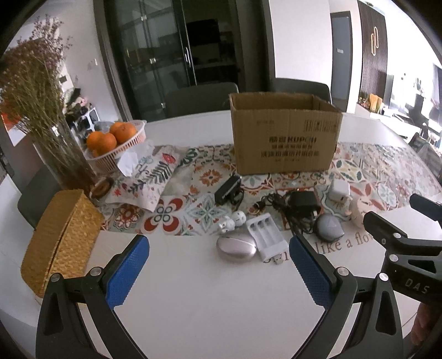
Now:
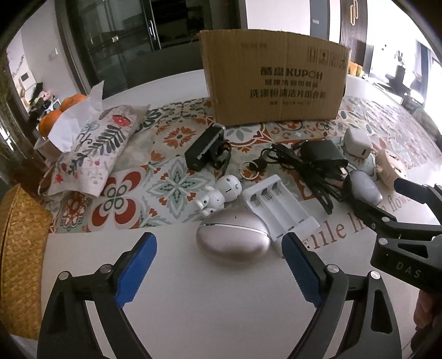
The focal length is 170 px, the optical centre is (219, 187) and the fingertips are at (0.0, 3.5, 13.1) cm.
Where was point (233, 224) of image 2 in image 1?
[237, 238]
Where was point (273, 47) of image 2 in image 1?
[279, 122]
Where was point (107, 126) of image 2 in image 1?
[159, 162]
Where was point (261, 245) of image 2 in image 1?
[251, 252]
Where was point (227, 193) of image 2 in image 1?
[237, 221]
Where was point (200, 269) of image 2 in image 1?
[215, 262]
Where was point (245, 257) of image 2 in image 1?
[241, 257]
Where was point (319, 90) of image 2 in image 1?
[313, 150]
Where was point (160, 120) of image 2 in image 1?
[196, 160]
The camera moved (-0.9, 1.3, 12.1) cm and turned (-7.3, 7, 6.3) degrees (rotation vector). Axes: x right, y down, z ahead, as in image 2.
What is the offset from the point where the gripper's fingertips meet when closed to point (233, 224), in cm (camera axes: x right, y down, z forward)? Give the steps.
In image 1: (237, 238)
Lens distortion: small
With the camera's turn undone = (237, 238) rotated by (7.3, -7, -6.3) degrees = (220, 214)
Disparity in x = 220 - 233 = -13 px
Pixels from centre = 220 - 219 = 1 px
Depth = (focal length * move right - pixels from centre * move ahead) / disparity = (170 * (-0.9) - 1 * 12.1) / (-13) = (-153 - 12.1) / (-13) = -165.1 / (-13) = 12.7 cm
Right of the camera = (x - centre x) * depth / focal length = (233 - 219) * 12.7 / 170 = 1.0 cm
Down from the camera = (y - centre y) * depth / focal length = (224 - 187) * 12.7 / 170 = 2.8 cm
Offset = (right, down, depth) - fingertips = (1.0, 2.8, 12.7) - (0.0, 3.5, 13.1) = (1.0, -0.7, -0.4) cm
Between the fingers? yes
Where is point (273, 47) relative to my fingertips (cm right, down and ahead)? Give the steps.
In image 1: (279, 122)
Lens distortion: too large to triangulate
Estimated depth ≈ 15.0 cm
Right of the camera ≈ 6.8 cm
Down from the camera ≈ -17.5 cm
Offset = (right, down, depth) - fingertips = (6.8, -17.5, 15.0) - (0.0, 3.5, 13.1) = (6.8, -21.0, 1.9) cm
Between the fingers? no
